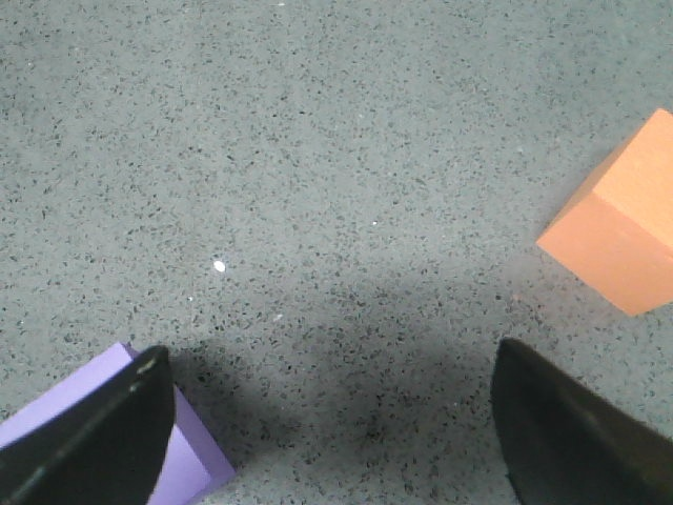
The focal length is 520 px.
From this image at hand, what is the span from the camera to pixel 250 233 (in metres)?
0.270

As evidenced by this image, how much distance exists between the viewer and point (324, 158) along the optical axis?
0.947 feet

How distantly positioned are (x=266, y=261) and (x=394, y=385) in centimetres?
8.8

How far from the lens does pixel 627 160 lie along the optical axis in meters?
0.226

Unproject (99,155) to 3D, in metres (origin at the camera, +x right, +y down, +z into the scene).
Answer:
(-0.126, -0.046, 0.282)

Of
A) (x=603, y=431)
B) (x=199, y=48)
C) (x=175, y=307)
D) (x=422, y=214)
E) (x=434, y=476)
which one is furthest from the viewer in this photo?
(x=199, y=48)

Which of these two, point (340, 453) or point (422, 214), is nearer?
point (340, 453)

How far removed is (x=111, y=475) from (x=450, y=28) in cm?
31.7

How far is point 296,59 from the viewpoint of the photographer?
313 mm

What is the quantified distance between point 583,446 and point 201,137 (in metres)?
0.253

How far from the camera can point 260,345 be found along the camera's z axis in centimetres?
24.9

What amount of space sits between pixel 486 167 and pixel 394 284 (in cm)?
8.8

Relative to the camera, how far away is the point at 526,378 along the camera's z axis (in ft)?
0.322

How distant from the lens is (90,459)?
78 mm

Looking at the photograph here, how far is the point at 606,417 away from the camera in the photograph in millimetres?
83

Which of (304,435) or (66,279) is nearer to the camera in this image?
(304,435)

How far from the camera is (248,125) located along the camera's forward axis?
294 mm

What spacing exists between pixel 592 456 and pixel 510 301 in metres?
0.194

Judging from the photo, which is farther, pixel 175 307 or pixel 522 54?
pixel 522 54

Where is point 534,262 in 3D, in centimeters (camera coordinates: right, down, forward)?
(10.5, 1.2, 27.2)

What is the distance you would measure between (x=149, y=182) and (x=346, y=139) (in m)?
0.110

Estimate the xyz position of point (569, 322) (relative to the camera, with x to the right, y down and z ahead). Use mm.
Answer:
(118, 41, 262)

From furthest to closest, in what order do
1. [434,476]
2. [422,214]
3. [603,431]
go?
[422,214], [434,476], [603,431]
